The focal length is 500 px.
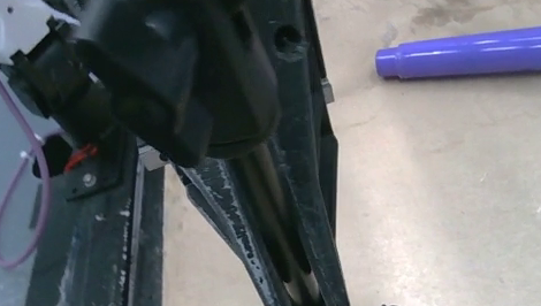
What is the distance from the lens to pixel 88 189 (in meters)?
0.534

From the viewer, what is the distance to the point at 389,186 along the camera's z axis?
405mm

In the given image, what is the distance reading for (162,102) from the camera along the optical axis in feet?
0.249

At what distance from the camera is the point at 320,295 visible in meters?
0.145

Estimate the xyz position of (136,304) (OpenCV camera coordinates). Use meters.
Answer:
(-0.118, 0.133, 0.427)

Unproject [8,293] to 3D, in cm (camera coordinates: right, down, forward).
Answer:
(-26.3, 14.1, 48.2)

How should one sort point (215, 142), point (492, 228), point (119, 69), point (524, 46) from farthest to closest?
1. point (524, 46)
2. point (492, 228)
3. point (215, 142)
4. point (119, 69)

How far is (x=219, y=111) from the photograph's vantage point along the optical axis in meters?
0.093

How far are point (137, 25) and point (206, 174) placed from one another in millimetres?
69

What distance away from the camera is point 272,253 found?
13.9 cm

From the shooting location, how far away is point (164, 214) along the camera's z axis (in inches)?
19.03

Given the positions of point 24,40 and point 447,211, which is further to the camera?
point 24,40

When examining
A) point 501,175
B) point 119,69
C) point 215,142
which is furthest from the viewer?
point 501,175

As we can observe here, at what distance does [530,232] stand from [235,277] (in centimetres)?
22.1

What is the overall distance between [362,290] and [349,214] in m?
0.068

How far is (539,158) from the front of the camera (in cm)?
37.3

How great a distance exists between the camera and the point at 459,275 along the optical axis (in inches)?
13.34

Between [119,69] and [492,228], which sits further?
[492,228]

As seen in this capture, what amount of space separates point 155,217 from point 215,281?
108 millimetres

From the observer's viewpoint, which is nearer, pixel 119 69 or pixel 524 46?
pixel 119 69

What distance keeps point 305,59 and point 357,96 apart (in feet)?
1.157

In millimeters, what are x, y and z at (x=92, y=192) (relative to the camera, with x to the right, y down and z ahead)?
(-192, 43, 531)

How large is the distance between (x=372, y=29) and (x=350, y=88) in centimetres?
8.5
